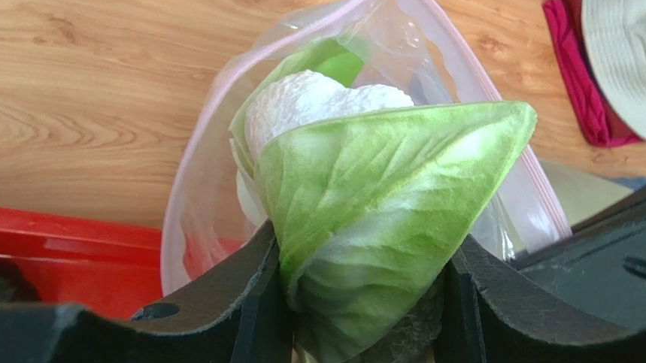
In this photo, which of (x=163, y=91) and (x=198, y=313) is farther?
(x=163, y=91)

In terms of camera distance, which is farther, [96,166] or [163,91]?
[163,91]

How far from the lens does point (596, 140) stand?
2.054ft

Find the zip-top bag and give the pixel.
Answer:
(205, 160)

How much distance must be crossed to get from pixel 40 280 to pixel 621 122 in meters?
0.683

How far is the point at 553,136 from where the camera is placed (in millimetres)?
613

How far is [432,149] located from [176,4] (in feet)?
1.280

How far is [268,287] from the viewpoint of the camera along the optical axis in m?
0.090

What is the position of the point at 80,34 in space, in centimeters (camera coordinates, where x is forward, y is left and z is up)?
(39.4, 18.8, 11.6)

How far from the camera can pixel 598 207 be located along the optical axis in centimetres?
40.6

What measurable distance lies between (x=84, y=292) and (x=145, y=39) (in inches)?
8.02

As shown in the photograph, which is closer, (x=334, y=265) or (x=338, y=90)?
(x=334, y=265)

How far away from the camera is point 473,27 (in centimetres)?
58.7

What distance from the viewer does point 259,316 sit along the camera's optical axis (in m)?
0.079

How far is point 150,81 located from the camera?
0.411 metres

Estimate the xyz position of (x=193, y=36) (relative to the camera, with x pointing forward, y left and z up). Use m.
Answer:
(0.433, 0.112, 0.127)

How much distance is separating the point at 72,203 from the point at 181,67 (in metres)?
0.138

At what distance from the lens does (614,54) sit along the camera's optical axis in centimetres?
60.7
